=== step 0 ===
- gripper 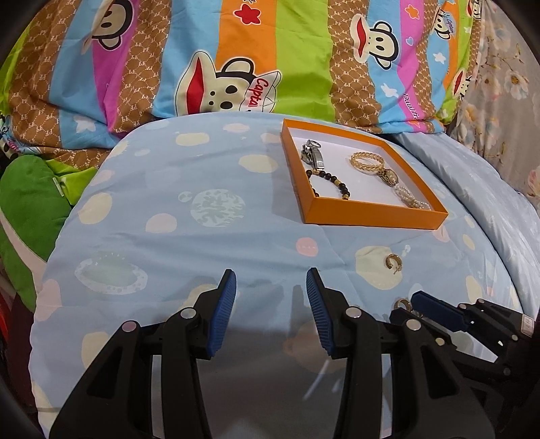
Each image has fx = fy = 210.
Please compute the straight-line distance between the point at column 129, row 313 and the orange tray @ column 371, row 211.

219 millimetres

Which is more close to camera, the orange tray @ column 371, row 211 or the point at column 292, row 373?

The point at column 292, row 373

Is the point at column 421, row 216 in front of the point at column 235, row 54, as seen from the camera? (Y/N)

Y

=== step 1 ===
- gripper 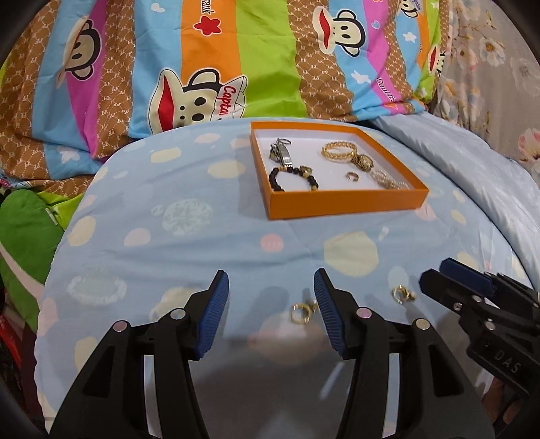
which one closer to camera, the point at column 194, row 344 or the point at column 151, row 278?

The point at column 194, row 344

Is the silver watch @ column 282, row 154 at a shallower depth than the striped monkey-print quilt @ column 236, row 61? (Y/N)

Y

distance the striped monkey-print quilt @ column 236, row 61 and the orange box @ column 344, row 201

392 millimetres

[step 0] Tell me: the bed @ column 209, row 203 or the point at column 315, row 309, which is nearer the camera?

The point at column 315, row 309

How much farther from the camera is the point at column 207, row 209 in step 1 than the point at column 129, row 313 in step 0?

94 millimetres

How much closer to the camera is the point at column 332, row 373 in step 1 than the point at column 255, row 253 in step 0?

59 millimetres

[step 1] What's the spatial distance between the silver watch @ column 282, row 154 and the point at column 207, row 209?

125 millimetres

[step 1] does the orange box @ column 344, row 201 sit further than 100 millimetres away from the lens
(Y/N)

Y

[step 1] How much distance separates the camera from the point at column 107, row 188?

219 millimetres

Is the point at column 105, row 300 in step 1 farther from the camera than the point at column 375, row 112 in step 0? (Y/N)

N

